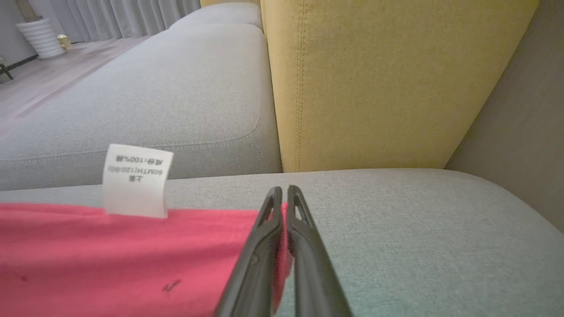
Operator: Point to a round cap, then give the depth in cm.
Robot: There isn't a round cap in this view.
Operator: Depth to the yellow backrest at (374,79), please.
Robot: In camera coordinates, the yellow backrest at (374,79) has a depth of 26.1cm.
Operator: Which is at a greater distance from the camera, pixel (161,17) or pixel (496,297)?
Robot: When pixel (161,17) and pixel (496,297) are compared by camera distance, the farther is pixel (161,17).
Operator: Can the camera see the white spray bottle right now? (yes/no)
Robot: No
